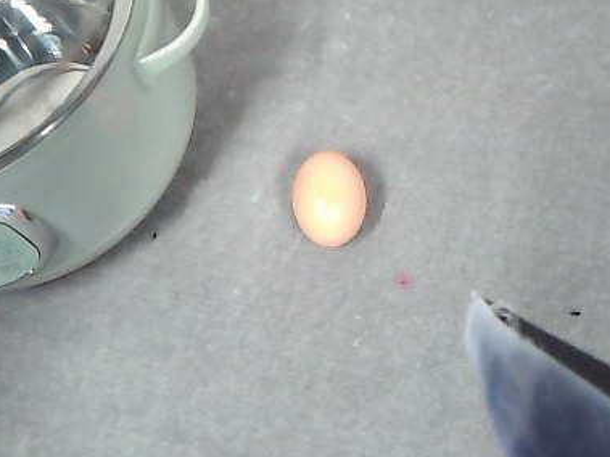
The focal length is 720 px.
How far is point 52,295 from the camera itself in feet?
1.47

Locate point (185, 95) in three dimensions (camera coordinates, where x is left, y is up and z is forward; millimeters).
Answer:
(72, 80, 430)

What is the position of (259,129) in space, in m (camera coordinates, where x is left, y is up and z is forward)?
(0.030, 0.066, 0.477)

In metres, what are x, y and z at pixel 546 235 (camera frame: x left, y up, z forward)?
(-0.133, -0.003, 0.421)

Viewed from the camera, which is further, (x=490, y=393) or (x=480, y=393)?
(x=480, y=393)

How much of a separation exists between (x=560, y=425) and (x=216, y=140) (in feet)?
1.27

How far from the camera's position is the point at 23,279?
40.4cm

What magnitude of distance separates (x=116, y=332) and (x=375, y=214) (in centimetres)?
17.1

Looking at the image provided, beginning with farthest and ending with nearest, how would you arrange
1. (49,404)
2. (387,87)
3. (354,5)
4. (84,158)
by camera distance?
(354,5) → (387,87) → (49,404) → (84,158)

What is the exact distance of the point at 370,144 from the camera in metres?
0.46

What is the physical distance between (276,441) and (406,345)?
8.7 cm

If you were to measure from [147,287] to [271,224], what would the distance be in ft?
0.28

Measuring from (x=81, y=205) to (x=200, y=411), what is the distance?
132 mm

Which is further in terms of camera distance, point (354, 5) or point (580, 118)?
point (354, 5)

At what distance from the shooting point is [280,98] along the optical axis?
484 mm

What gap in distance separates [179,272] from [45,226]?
9.4cm

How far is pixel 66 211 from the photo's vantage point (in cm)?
37.9

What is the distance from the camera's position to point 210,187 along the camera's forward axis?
0.47 meters

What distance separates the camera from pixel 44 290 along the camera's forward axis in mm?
451

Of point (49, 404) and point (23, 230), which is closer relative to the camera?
point (23, 230)

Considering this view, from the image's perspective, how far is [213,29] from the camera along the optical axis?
1.695 ft

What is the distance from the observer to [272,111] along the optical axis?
0.48 metres

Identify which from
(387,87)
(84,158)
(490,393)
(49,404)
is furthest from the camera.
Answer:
(387,87)
